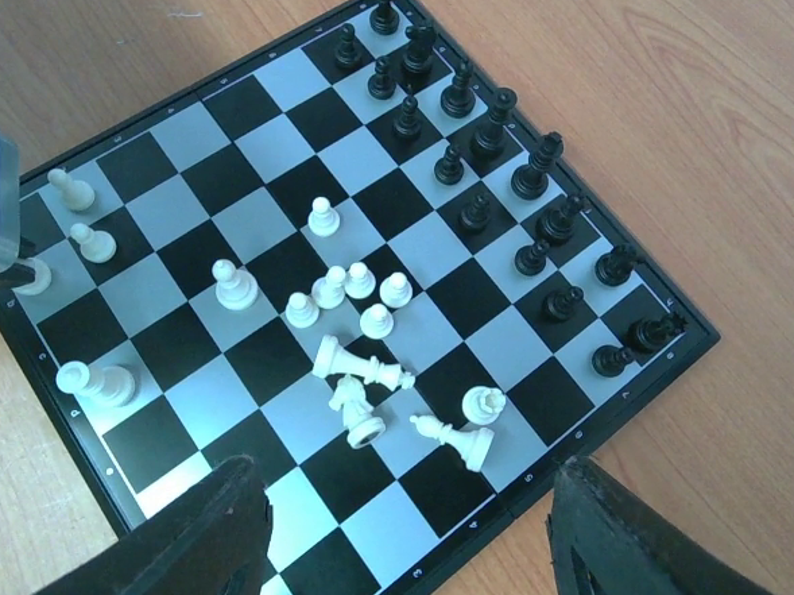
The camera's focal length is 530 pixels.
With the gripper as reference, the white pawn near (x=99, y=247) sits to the left.
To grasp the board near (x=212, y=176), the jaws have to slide left.
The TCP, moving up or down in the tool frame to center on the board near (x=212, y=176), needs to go 10 millimetres up.
